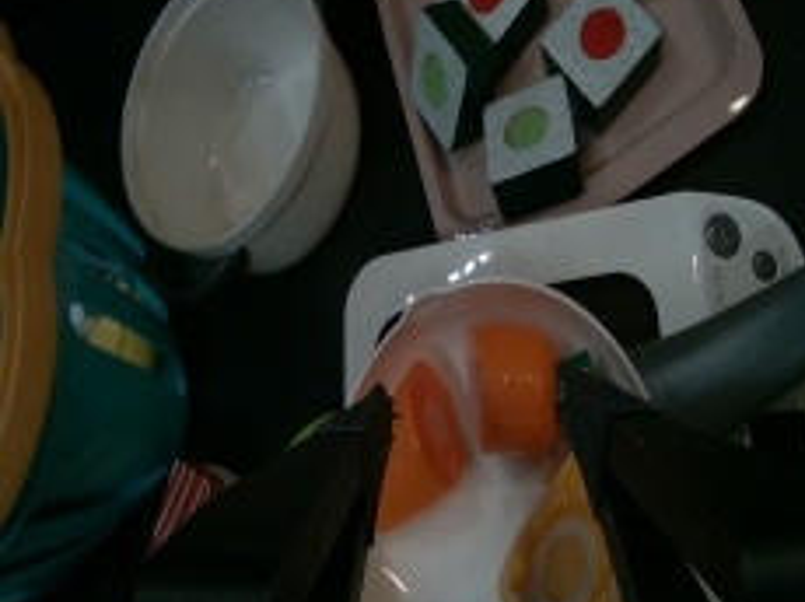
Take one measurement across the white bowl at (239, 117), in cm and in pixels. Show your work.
True span: about 11.9 cm
Edge pixels: (130, 78), (357, 137)
Span in pixels = sqrt((357 - 130)^2 + (137 - 78)^2) = 235 px
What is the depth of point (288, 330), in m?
0.283
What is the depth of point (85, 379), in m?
0.216
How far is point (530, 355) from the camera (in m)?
0.183
